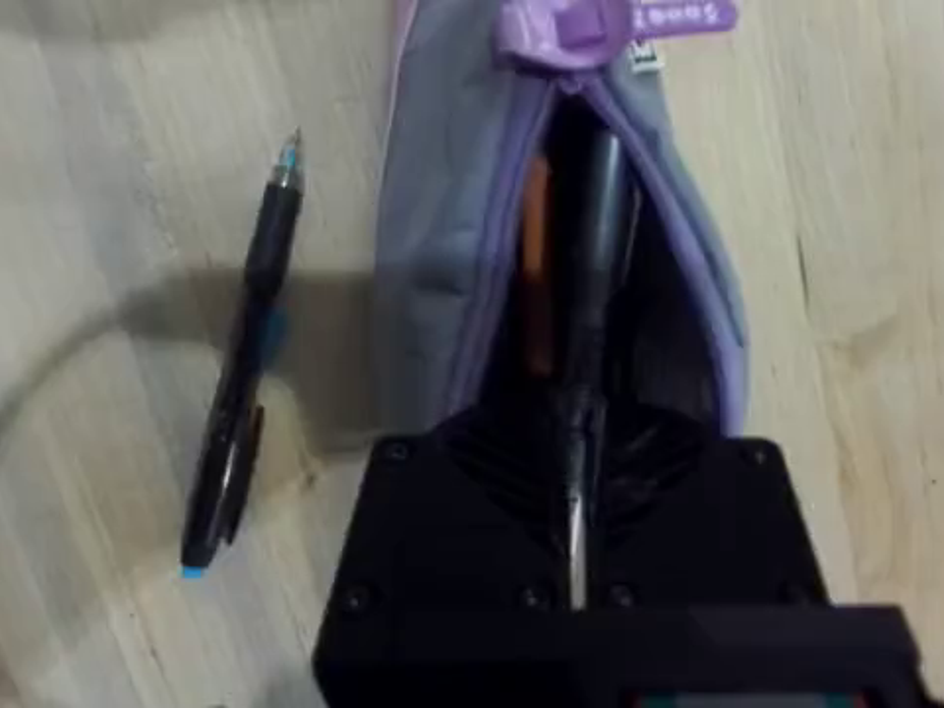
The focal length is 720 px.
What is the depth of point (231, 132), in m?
0.232
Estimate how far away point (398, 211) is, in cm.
20.8
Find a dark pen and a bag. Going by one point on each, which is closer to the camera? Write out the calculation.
Dark pen: at (236, 415), depth ≈ 23.8 cm
Bag: at (476, 101), depth ≈ 19.0 cm
Compare the depths: 19.0 < 23.8
Answer: bag
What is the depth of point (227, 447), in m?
0.236
